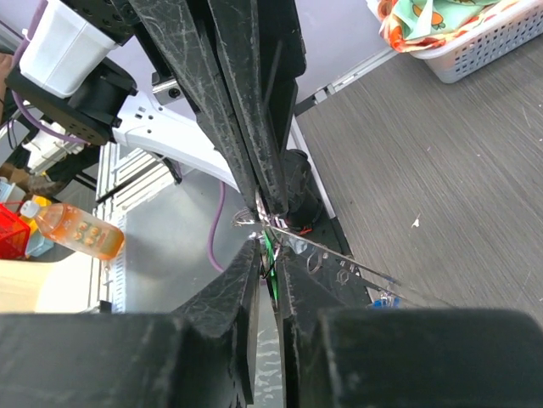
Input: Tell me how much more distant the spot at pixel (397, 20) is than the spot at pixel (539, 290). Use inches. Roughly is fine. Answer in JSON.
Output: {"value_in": 4}
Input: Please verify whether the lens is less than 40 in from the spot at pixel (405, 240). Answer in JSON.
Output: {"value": true}
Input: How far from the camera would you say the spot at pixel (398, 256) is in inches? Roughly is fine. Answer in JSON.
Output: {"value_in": 20}
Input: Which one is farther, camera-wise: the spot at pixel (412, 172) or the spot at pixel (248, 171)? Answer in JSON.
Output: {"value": "spot at pixel (412, 172)"}
